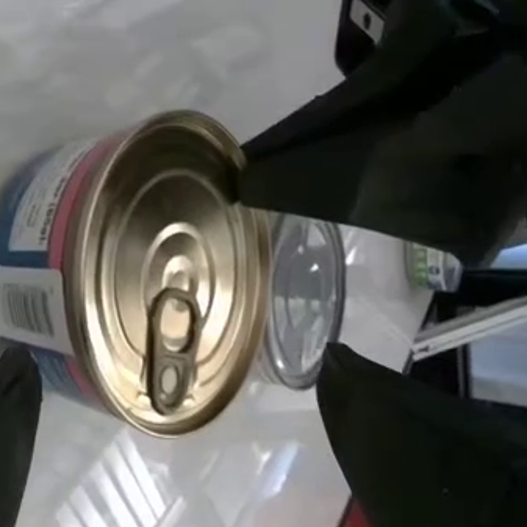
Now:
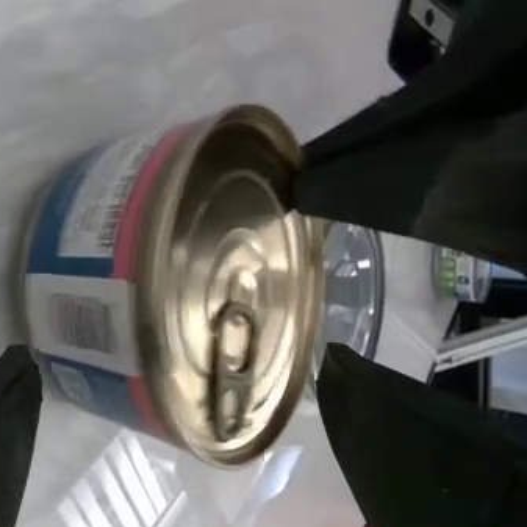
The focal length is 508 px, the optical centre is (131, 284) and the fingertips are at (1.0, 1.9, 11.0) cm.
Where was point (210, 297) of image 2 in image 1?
[147, 285]
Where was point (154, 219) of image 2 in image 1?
[81, 215]
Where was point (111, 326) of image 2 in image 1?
[49, 311]
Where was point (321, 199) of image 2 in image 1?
[260, 193]
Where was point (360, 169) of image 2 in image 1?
[300, 165]
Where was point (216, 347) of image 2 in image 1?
[153, 330]
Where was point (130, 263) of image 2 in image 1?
[61, 255]
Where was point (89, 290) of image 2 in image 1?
[32, 279]
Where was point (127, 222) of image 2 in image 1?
[59, 219]
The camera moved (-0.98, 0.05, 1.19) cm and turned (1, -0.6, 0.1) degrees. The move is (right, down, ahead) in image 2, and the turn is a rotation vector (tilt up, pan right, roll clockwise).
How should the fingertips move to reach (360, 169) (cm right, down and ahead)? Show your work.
Same point in image 1: (300, 165)
Lens distortion: small
Without the rotation = (300, 165) rotated by (-1, 0.6, -0.1) degrees = (305, 174)
Disparity in x = 305 − 360 = -55 px
Pixels from centre = 305 − 131 = 174 px
Depth = (focal length × move right − pixels from centre × move ahead) / disparity = (508 × (-0.98) − 174 × 1.19) / (-55) = (-497.84 − 207.06) / (-55) = -704.9 / (-55) = 12.8 cm
Right of the camera = (x − centre x) × depth / focal length = (360 − 131) × 12.8 / 508 = 5.8 cm
Down from the camera = (y − centre y) × depth / focal length = (169 − 284) × 12.8 / 508 = -2.9 cm
From the fingertips = (right, down, depth) − fingertips = (5.8, -2.9, 12.8) − (1.0, 1.9, 11.0) = (4.8, -4.8, 1.8) cm
Would the fingertips close on that exact spot? no
